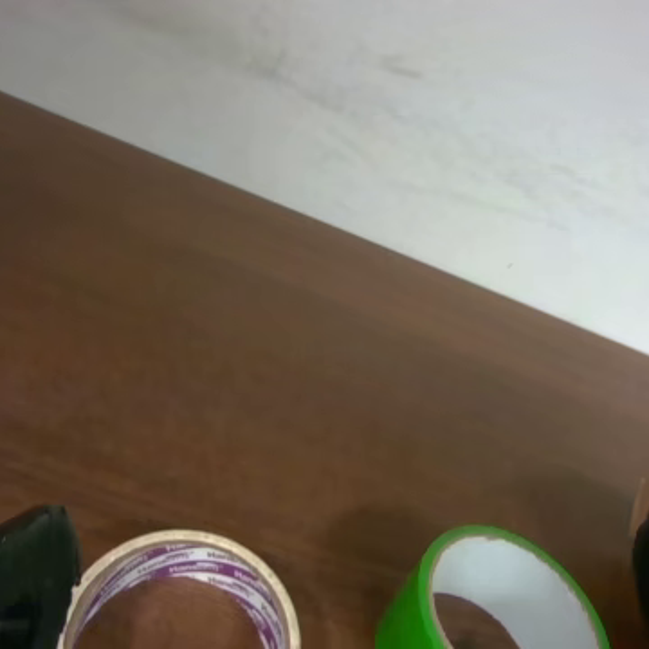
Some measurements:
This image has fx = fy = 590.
Centering the claw on the white tape roll near (x=163, y=556) means moving it 3.3 inches to the left and 4.8 inches down.
The forward offset of the white tape roll near (x=163, y=556) from the gripper's fingertips along the tool axis is 4.2 inches.
The Euclidean distance from the gripper fingertips to the green tape roll near (x=482, y=566) is 8.5 inches.
